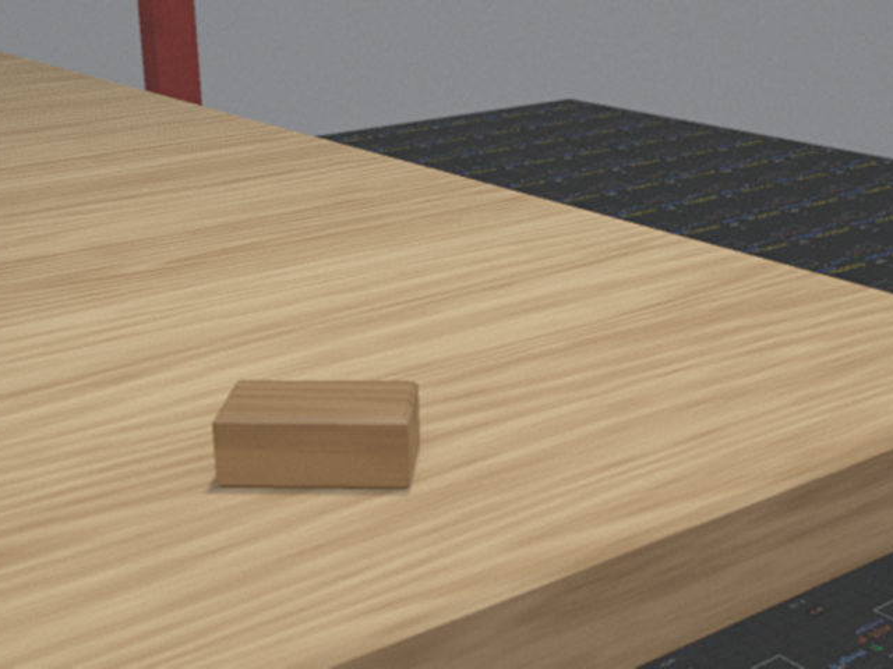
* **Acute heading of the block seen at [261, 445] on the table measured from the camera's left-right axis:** 4°
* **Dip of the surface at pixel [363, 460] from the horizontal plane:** 90°
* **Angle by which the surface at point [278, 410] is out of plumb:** 89°
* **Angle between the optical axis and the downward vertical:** 71°
